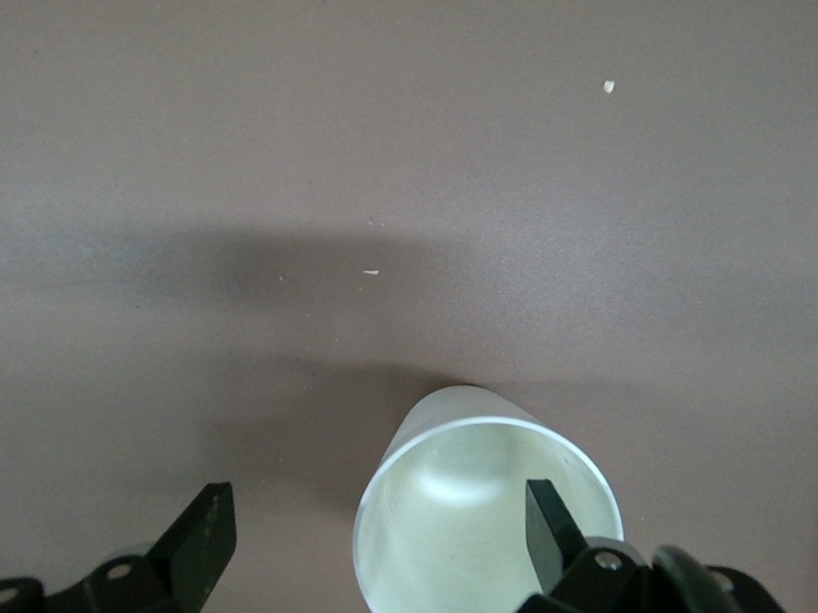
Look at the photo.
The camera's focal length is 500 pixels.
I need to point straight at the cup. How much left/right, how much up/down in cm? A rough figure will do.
I'd say 2 cm to the right and 3 cm down.

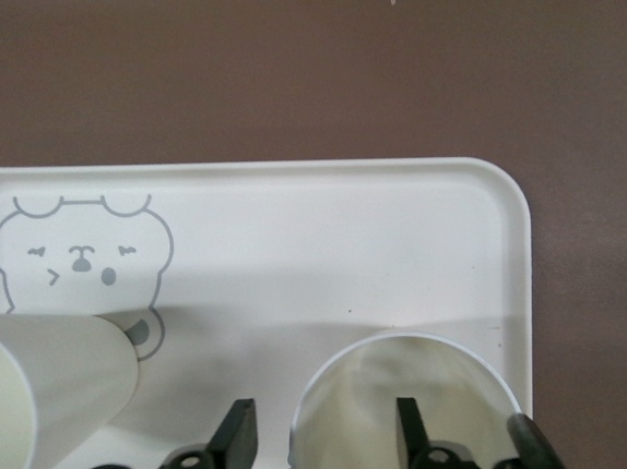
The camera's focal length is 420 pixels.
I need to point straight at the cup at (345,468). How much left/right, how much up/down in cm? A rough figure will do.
I'd say 1 cm to the right and 3 cm down.

